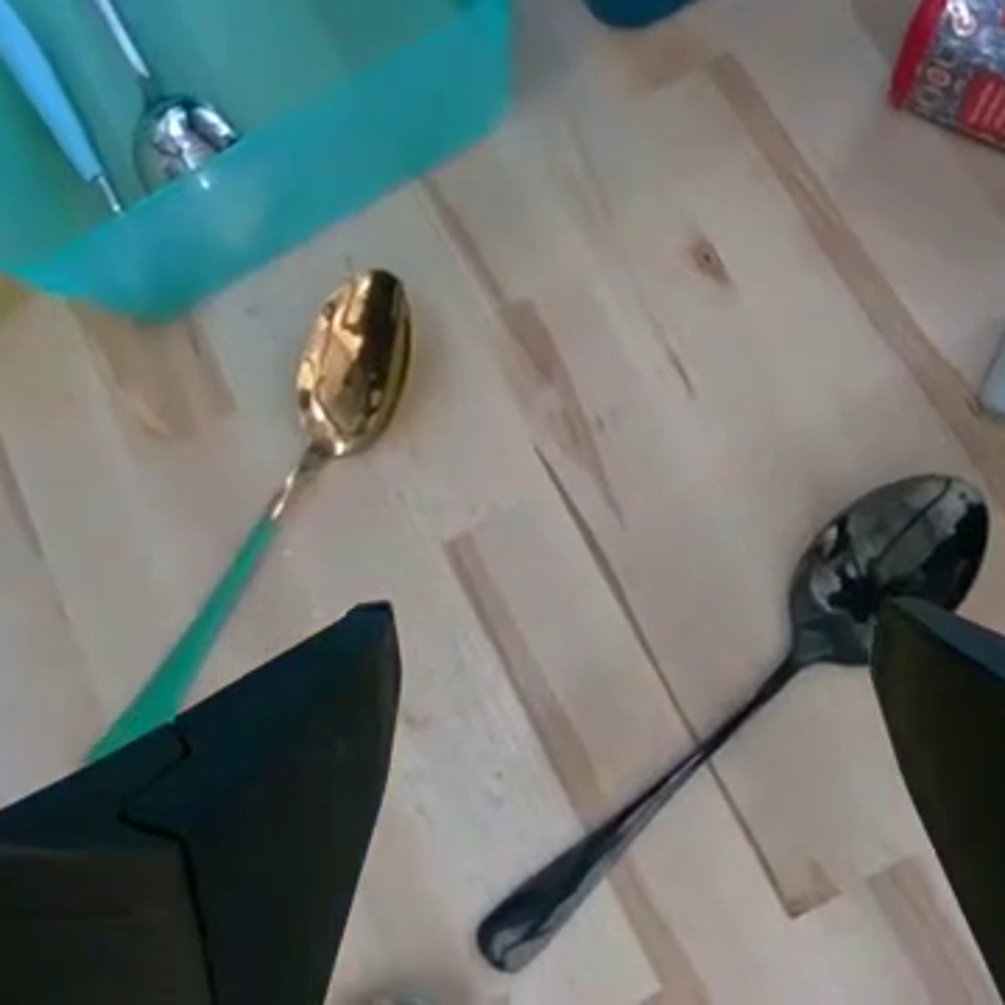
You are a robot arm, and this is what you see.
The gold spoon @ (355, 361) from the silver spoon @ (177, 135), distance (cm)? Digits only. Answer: 13.4
